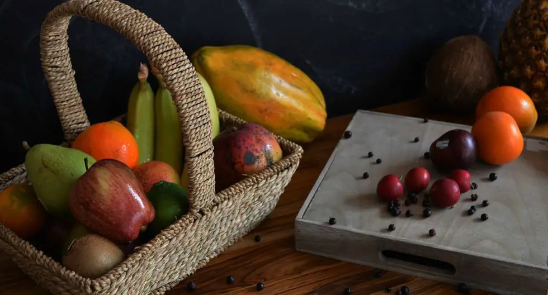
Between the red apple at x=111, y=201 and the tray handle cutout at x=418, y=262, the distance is 37.6 centimetres.
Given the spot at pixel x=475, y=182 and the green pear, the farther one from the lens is the spot at pixel x=475, y=182.
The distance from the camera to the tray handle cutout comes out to 109.6 centimetres.
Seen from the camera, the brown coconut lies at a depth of 135.1 centimetres.
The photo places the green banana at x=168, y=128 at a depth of 117.1 centimetres.
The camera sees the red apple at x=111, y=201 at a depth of 97.2 centimetres.
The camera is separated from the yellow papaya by 125.4 centimetres.
